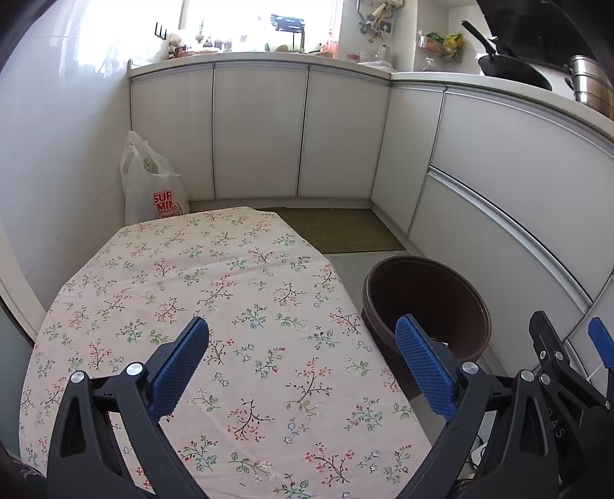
How far apart are the spot at (501, 303) and the spot at (135, 244) in real space, point to point, in millimeters? -> Roughly 960 mm
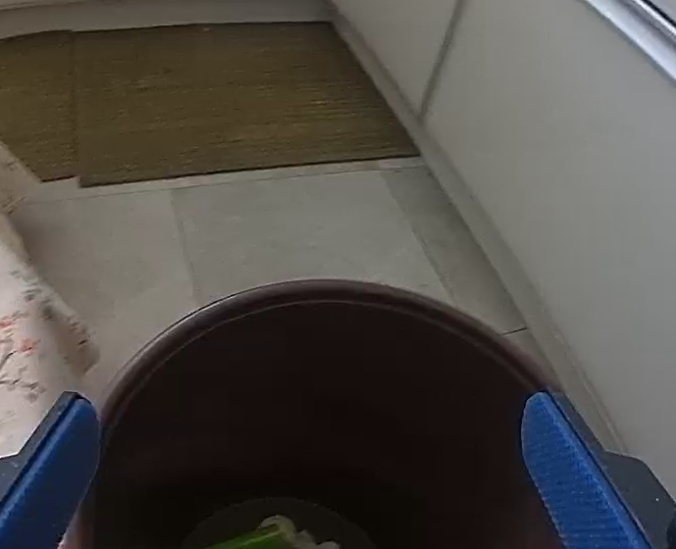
How far apart are the spot at (599, 25) and the spot at (25, 144) in real space, point to point, in millimeters? -> Roughly 712 mm
